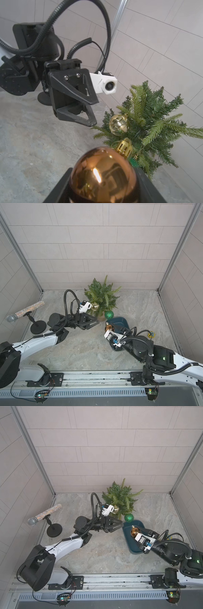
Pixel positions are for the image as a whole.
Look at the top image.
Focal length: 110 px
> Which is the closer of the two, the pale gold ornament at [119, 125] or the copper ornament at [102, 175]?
the copper ornament
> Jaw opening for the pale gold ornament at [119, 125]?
approx. 4.9 cm
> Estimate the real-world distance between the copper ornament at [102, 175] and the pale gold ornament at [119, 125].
approx. 22.9 cm
